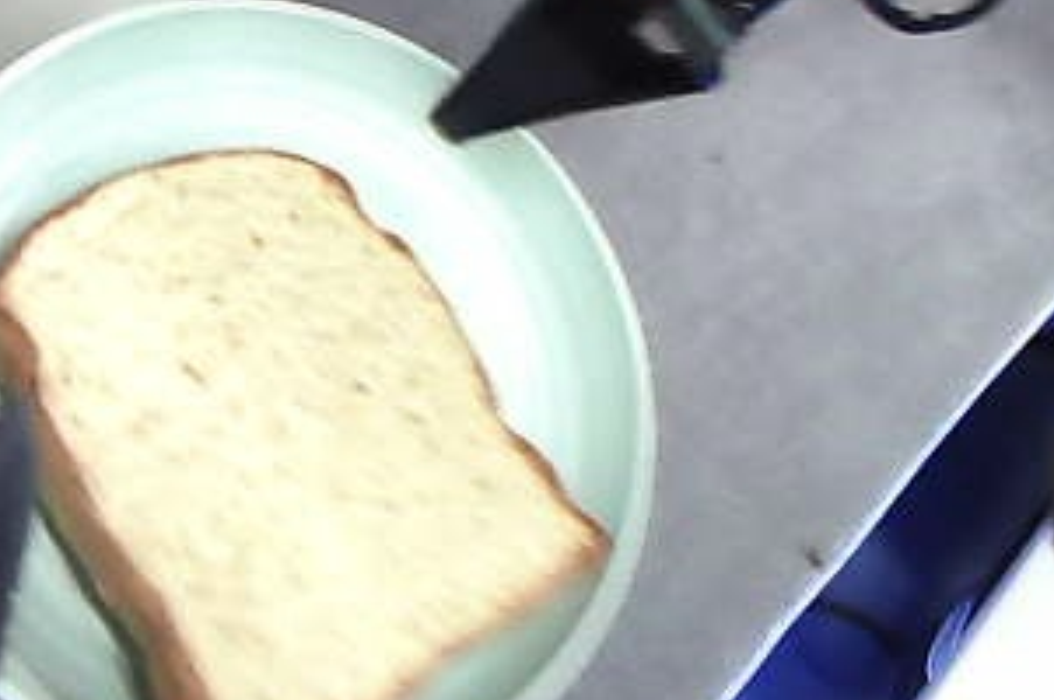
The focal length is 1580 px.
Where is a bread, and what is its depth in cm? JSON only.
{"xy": [295, 495], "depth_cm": 41.3}
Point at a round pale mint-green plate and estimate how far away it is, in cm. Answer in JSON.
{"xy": [162, 82], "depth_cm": 48.1}
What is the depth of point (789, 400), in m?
0.550
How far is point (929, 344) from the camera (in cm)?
58.6
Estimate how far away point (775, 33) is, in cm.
66.7
